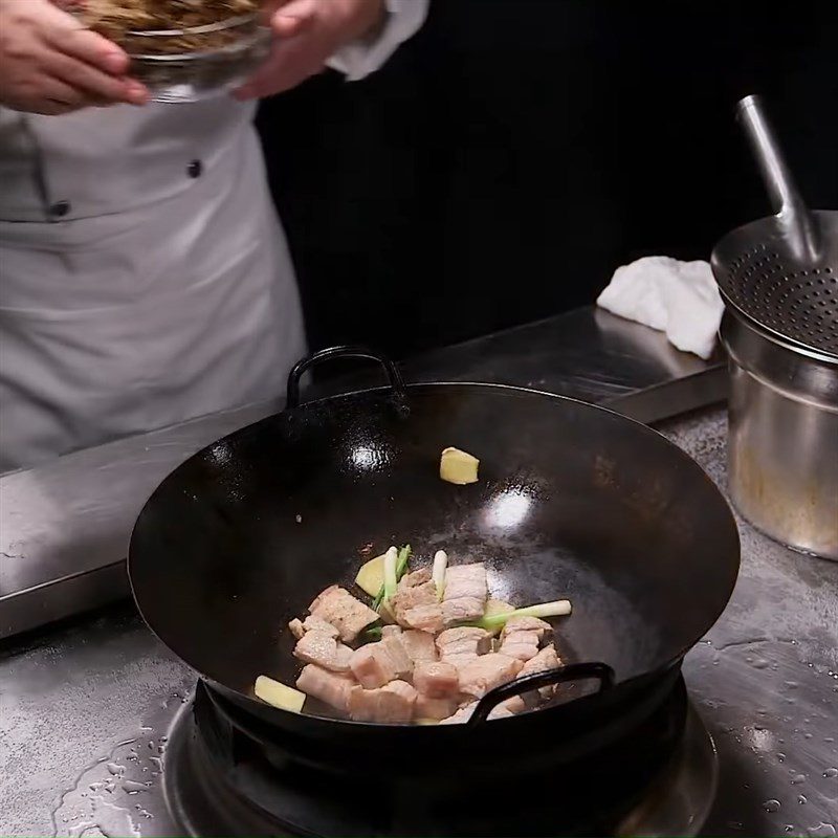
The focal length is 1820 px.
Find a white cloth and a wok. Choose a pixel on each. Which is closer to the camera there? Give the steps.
White cloth: pixel (668, 300), depth ≈ 180.3 cm
Wok: pixel (388, 494), depth ≈ 146.4 cm
Depths: 146.4 < 180.3
Closer to the camera: wok
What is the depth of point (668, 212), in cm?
233.9
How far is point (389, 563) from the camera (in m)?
1.410
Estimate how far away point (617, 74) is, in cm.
223.5
